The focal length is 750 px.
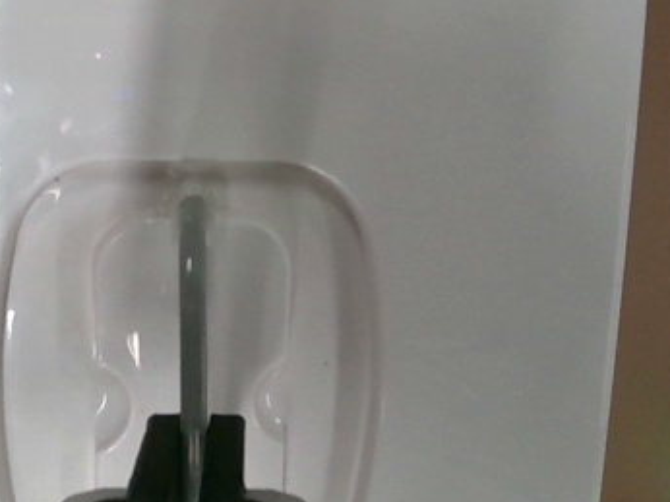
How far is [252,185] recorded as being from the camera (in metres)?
0.20

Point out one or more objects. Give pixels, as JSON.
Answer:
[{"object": "clear handle", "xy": [186, 285]}]

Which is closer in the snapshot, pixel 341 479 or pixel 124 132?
pixel 124 132

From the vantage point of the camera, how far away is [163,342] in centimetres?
19.8

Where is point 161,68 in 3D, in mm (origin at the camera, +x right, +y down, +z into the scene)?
(-43, -45, 180)

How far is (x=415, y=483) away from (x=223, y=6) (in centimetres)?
14.2

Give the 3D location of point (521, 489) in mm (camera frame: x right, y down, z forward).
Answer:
(53, 68, 232)

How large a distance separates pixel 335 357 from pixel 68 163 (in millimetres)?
89

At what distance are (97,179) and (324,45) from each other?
67 mm

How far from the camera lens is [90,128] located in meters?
0.18

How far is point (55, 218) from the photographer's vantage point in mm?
184

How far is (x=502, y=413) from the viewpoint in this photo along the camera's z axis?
22.5cm

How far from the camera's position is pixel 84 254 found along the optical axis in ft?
0.62

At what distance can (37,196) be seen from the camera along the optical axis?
0.18 meters

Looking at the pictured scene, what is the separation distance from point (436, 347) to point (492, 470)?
4.1cm

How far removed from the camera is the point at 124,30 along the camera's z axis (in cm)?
17.6

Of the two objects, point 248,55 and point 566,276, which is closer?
point 248,55
